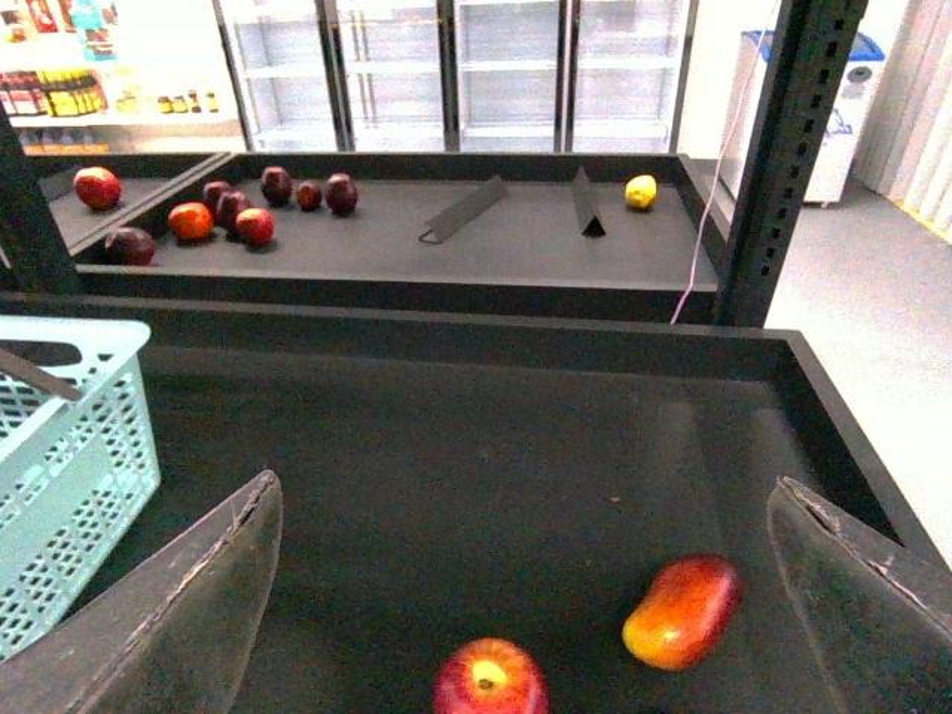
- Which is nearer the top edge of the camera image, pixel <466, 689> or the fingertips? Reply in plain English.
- The fingertips are nearer the top of the camera image than pixel <466, 689>.
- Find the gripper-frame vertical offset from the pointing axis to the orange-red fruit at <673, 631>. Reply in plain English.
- It's 330 millimetres down.
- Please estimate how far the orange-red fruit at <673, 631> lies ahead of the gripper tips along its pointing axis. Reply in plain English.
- 210 millimetres more.
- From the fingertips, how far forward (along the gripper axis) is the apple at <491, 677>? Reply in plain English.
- The apple at <491, 677>: 172 millimetres.
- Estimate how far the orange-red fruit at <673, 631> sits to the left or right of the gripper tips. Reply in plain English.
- Just about 140 millimetres to the right.
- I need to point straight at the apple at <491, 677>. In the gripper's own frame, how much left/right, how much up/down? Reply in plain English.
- You'd move 2 millimetres to the right and 327 millimetres down.
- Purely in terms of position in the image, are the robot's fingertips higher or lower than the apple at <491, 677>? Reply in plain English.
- In the image, the robot's fingertips appear higher than the apple at <491, 677>.
